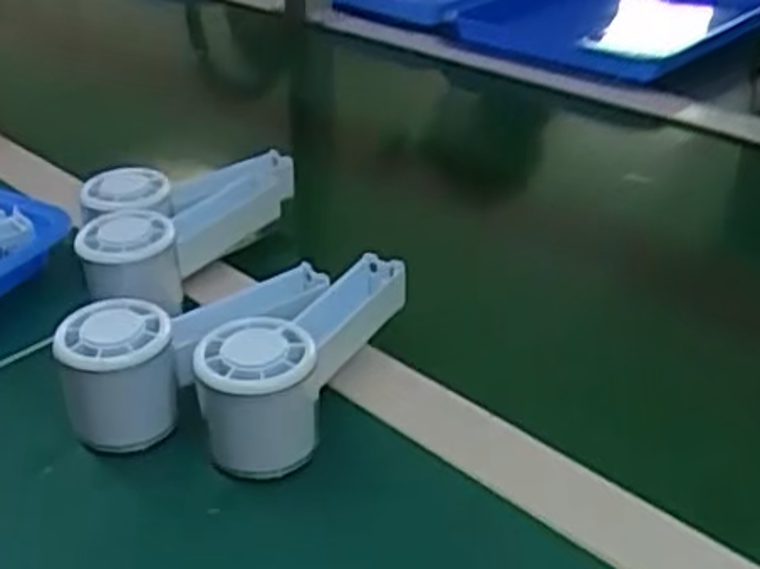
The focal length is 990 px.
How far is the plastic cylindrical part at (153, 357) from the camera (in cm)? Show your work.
Edges: (53, 336), (330, 284)
Real size ≈ 14.5 cm
Size in the image = sqrt((330 - 53)^2 + (336 - 284)^2) = 282 px
Depth = focal length * real size / size in the image = 990 * 14.5 / 282 = 50.9 cm
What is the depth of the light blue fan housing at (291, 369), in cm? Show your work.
Edges: (198, 404), (405, 300)
Real size ≈ 11.8 cm
Size in the image = sqrt((405 - 198)^2 + (404 - 300)^2) = 232 px
Depth = focal length * real size / size in the image = 990 * 11.8 / 232 = 50.4 cm
